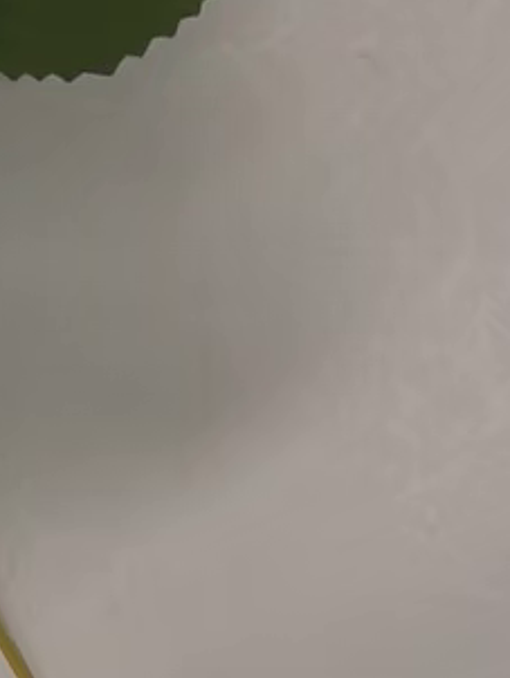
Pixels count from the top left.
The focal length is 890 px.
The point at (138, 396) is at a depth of 20 centimetres.
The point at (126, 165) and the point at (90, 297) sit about 3 centimetres from each other.
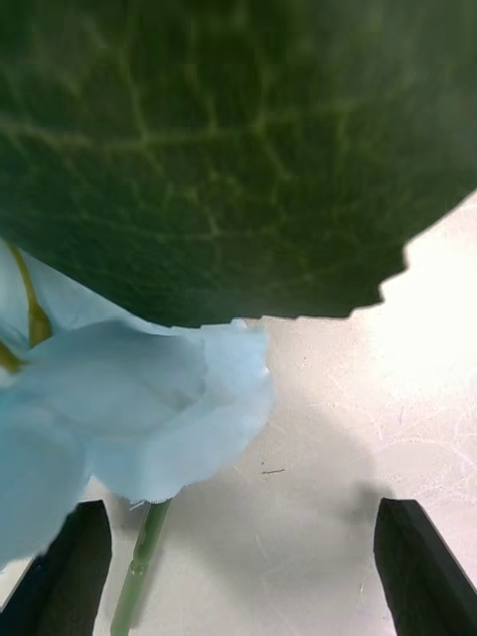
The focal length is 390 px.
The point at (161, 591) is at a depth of 11 centimetres.
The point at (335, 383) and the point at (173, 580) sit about 7 centimetres from each other.
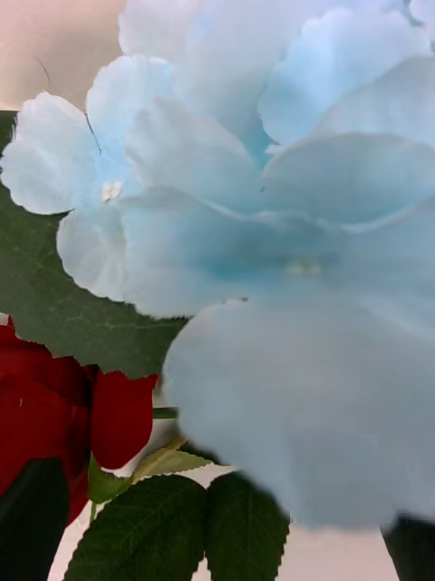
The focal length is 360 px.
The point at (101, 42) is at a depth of 10 centimetres.
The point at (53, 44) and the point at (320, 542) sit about 26 centimetres from each other.
